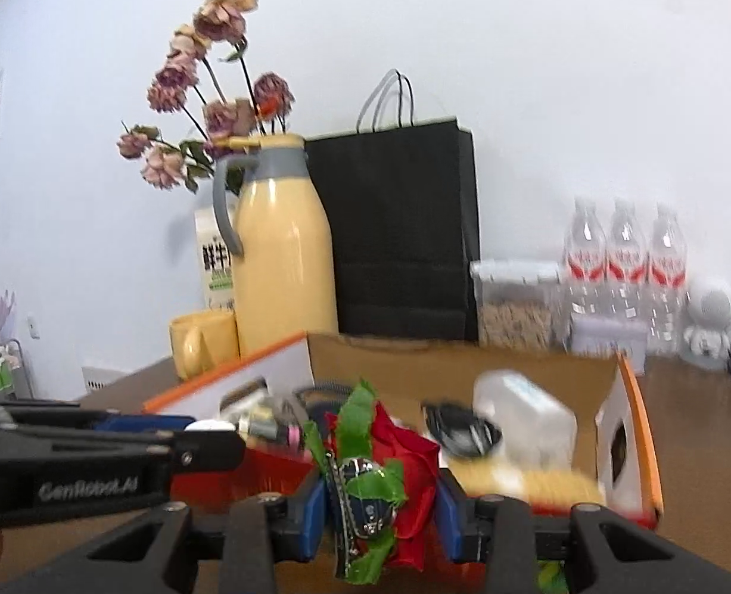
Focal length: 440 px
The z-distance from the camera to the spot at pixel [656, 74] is 507 mm.
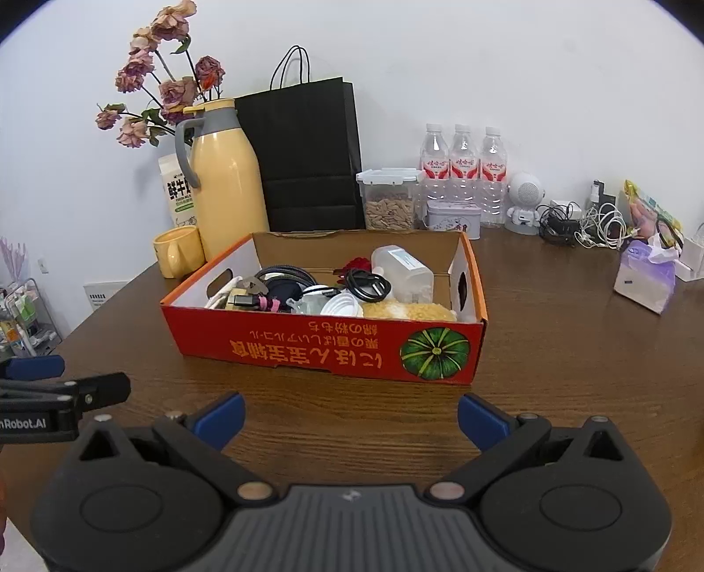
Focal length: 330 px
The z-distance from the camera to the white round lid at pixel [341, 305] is 296 mm.
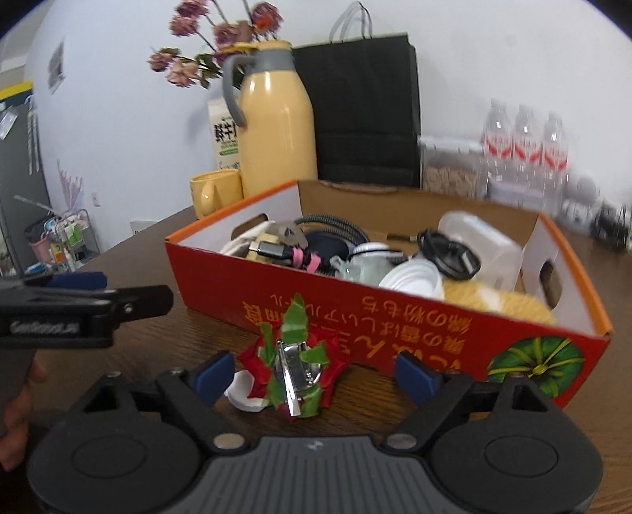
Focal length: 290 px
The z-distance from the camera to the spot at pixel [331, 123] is 506 mm.
